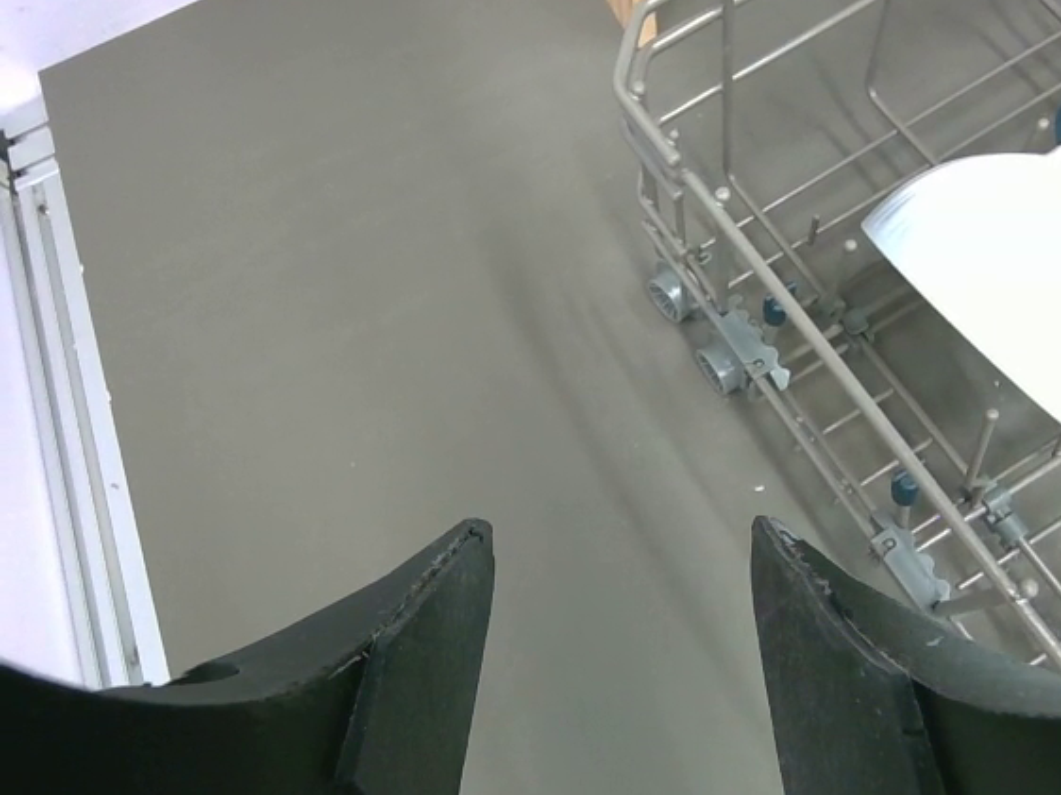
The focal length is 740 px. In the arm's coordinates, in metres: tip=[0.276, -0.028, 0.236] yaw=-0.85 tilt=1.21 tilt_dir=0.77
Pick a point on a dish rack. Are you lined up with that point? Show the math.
Dish rack: pixel (1043, 539)
Going straight down, the gripper lands at: (687, 628)
Error right in the picture ≈ 0.167 m
Error up in the picture ≈ 0.038 m
Picture right, in the arm's axes = (cos(yaw), sin(yaw)) = (cos(-0.85), sin(-0.85)) = (0.660, -0.751)
Picture up, in the arm's axes = (-sin(yaw), cos(yaw)) = (0.751, 0.660)
Move = error right × picture right + error up × picture up = 0.167 × (0.660, -0.751) + 0.038 × (0.751, 0.660) = (0.139, -0.100) m
Target = tip + move = (0.276, -0.028) + (0.139, -0.100) = (0.415, -0.128) m
Distance to move = √(0.139² + (-0.100)²) = 0.171 m
Lined up (within 0.02 m)? 0.171 ≥ 0.02, so no
